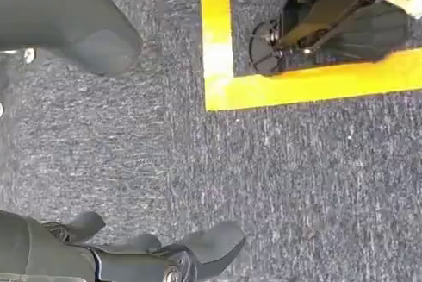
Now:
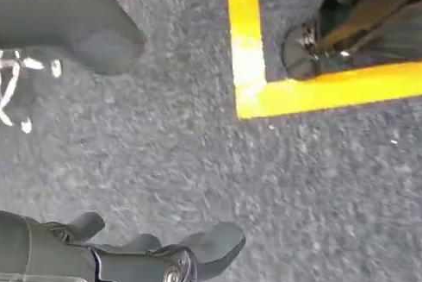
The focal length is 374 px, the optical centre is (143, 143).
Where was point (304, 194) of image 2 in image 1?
[265, 185]
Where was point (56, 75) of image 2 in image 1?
[28, 61]
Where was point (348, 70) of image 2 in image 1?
[311, 67]
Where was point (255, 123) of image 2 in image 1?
[222, 116]
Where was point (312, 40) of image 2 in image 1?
[277, 36]
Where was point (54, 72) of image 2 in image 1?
[27, 59]
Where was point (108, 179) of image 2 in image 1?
[78, 167]
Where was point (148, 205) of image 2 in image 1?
[117, 193]
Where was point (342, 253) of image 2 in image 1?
[298, 241]
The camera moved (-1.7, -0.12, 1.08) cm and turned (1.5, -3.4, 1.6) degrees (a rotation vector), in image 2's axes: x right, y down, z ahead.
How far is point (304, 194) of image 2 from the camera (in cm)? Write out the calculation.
Match in image 1: (265, 185)
Lens distortion: small
Corrected for the turn = (265, 185) rotated by (-1.5, 3.4, -1.6) degrees = (292, 192)
Disparity in x = 292 - 304 = -12 px
Pixels from centre = 292 - 143 = 149 px
Depth = (focal length * move right - pixels from centre * move ahead) / disparity = (374 * (-1.7) - 149 * 1.08) / (-12) = (-635.8 - 160.92) / (-12) = -796.72 / (-12) = 66.4 cm
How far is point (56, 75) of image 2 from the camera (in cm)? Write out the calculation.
Match in image 1: (28, 61)
Lens distortion: small
Corrected for the turn = (28, 61) rotated by (-1.5, 3.4, -1.6) degrees = (50, 75)
Disparity in x = 50 - 56 = -6 px, too small to triangulate
Depth by eye: about 107.5 cm
